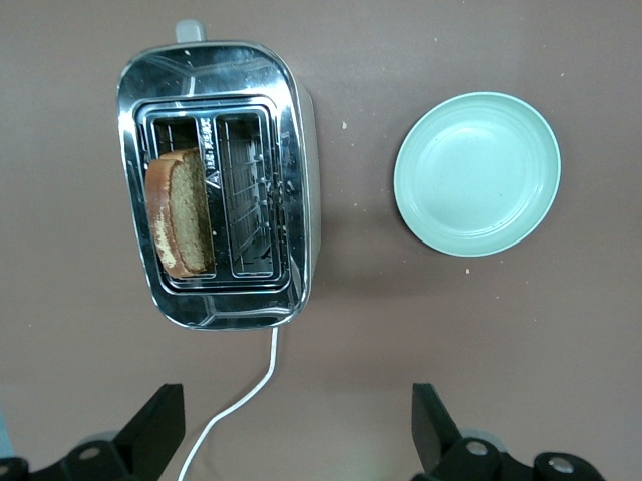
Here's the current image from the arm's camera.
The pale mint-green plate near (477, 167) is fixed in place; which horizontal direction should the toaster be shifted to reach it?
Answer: right
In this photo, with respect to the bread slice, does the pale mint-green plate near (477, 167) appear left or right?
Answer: right
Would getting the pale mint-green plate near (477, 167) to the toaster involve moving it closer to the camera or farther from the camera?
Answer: closer
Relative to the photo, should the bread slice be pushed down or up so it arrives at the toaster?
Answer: up
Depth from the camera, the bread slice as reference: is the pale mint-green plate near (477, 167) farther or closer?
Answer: farther
